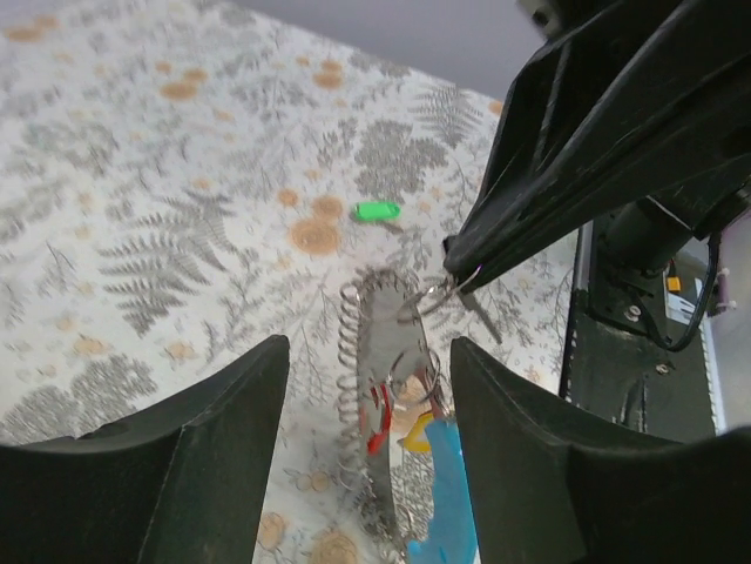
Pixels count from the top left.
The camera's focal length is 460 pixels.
- Along the approach axis, how far is the green key ahead of the jaws?
- 25.2 cm.
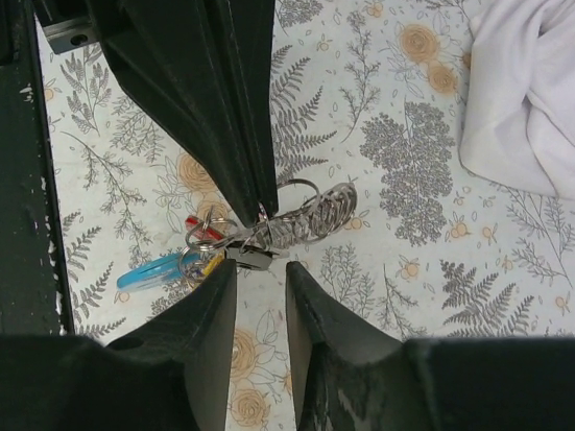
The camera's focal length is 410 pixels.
- Along the approach axis, how far is the white cloth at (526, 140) ahead of the jaws?
- 21.1 cm.
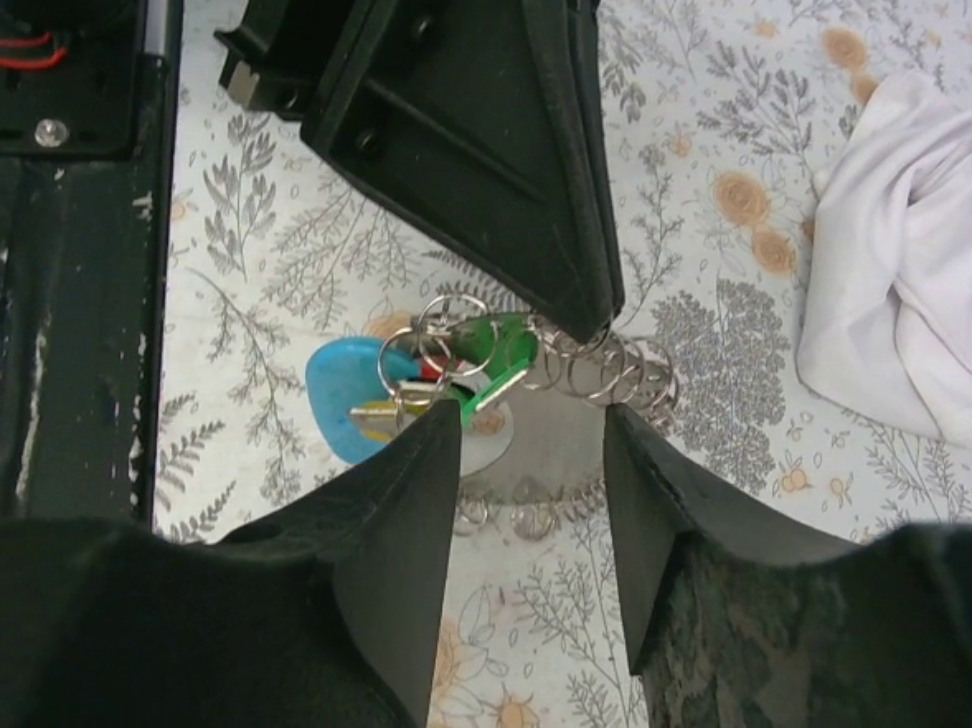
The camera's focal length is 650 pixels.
- Along the approach axis, how far is the white cloth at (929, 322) ahead of the jaws?
- 17.6 cm.
